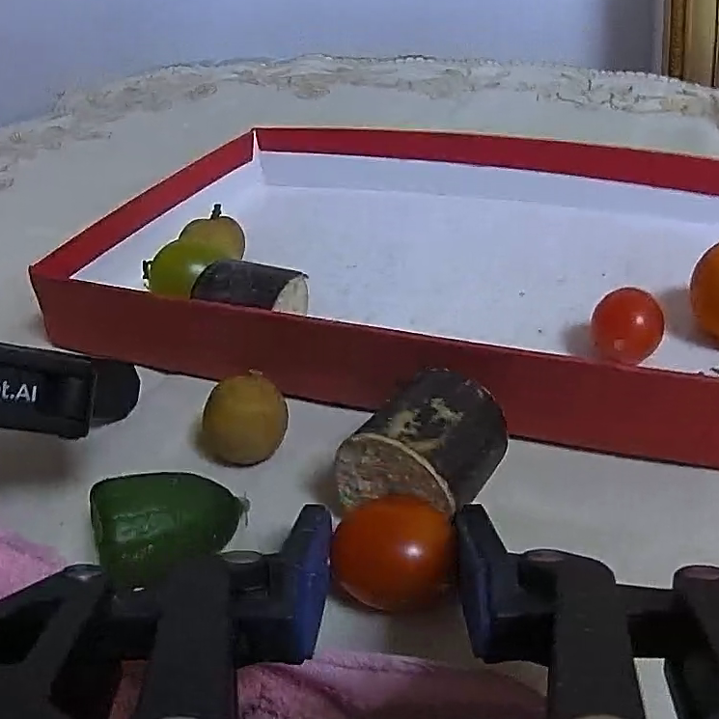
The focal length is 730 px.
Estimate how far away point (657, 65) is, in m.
0.898
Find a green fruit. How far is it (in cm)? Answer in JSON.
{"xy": [164, 516], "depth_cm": 16.1}
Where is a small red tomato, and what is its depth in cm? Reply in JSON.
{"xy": [627, 323], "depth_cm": 23.2}
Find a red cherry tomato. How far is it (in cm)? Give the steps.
Location: (396, 550)
Edge pixels: (392, 496), (392, 613)
Size in pixels = 613 − 496 = 117 px
Actual size ≈ 2.4 cm
Distance = focal length × actual size ÷ size in pixels = 730 × 2.4 ÷ 117 = 15.0 cm
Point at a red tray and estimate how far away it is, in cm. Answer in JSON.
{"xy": [690, 408], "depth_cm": 18.4}
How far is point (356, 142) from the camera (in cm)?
38.2
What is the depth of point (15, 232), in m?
0.389
